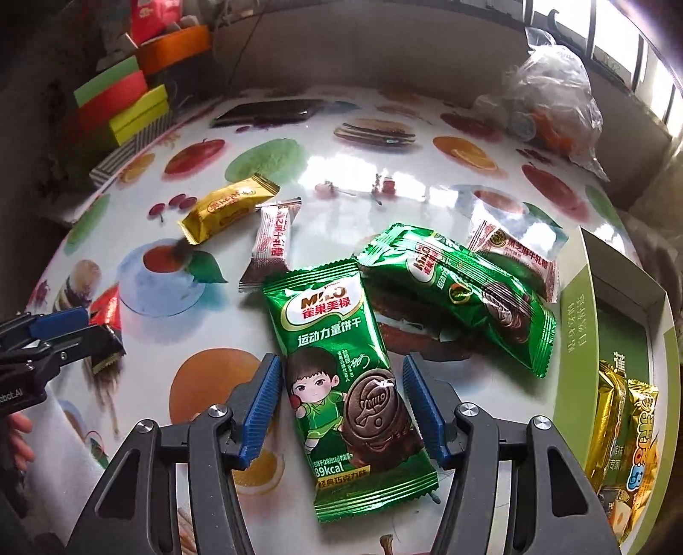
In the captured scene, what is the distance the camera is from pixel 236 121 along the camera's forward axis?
0.307 metres

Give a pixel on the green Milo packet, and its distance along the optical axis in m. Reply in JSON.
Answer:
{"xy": [348, 371], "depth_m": 0.109}

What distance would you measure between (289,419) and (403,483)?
6.0cm

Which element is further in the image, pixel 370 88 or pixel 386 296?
pixel 370 88

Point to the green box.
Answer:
[576,316]

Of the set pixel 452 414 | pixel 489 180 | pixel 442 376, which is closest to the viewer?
pixel 452 414

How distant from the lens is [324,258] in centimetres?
16.2

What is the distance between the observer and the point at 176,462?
0.060m

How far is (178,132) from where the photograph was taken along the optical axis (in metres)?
0.328

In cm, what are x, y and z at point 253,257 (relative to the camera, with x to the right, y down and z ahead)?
(-4.9, -1.9, 14.3)

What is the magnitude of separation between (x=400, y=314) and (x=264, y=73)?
23.11 inches

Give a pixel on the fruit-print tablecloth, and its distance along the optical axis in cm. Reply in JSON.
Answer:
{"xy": [427, 170], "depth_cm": 21.5}

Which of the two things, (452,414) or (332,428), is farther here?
(332,428)

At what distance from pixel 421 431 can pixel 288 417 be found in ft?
0.204

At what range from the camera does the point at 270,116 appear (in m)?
0.295

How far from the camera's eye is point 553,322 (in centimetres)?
12.3

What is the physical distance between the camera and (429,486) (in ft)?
0.272

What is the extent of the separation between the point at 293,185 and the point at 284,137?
0.107 meters

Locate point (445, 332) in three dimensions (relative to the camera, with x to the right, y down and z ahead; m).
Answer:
(0.057, 0.023, 0.133)

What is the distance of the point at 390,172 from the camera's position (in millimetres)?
212
